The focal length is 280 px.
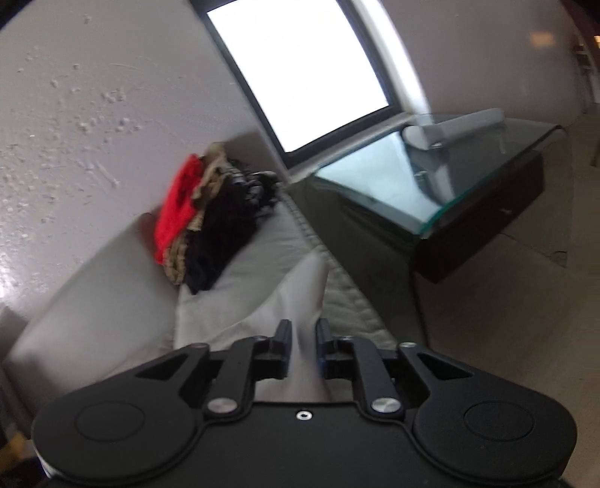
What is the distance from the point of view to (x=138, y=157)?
1.805 feet

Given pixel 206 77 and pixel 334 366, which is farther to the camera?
pixel 206 77

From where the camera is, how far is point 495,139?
384 millimetres

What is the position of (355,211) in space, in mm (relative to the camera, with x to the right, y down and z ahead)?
(96, -98, 547)

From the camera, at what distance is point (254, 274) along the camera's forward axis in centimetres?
34.4

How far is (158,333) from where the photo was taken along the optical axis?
537mm

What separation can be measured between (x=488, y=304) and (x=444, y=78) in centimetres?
69.6

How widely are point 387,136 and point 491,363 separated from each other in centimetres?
61.6

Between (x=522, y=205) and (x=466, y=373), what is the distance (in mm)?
519

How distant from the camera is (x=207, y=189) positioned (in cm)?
39.8

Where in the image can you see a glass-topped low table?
(431,180)

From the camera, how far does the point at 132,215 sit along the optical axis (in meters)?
0.600

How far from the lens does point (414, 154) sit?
49.4 centimetres

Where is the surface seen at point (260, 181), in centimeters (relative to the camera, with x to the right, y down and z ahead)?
(-8.0, -13.6, 46.2)

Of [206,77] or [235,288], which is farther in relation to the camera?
[206,77]

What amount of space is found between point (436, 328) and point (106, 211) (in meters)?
0.877

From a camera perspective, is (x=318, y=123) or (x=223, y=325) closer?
(x=223, y=325)

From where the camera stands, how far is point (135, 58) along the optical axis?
0.440 m
